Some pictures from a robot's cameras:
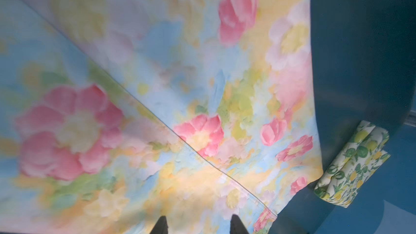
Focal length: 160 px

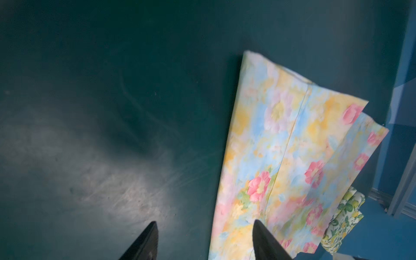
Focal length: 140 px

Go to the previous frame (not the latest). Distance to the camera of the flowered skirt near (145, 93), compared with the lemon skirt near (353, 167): closer.
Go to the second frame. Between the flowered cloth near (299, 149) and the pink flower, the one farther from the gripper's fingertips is the flowered cloth.
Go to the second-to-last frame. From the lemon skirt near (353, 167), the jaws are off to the left as seen in the photo.
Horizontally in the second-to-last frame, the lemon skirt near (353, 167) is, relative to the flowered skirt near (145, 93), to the right.
